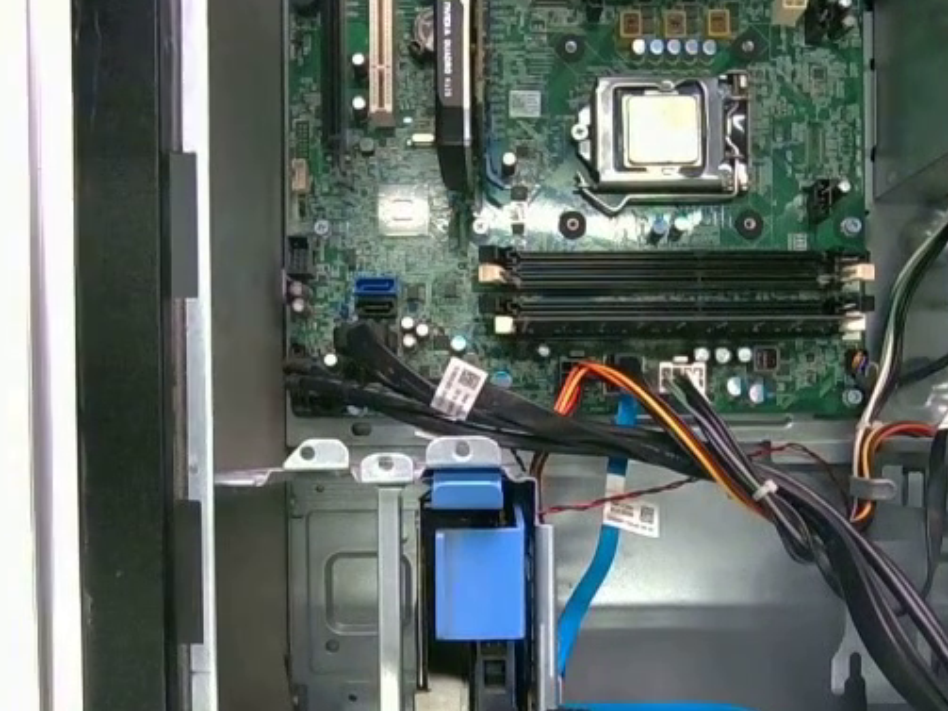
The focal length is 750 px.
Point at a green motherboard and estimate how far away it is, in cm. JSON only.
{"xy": [626, 183], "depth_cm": 31.3}
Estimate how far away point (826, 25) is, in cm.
31.4
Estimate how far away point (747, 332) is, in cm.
31.1
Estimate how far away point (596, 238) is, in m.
0.316
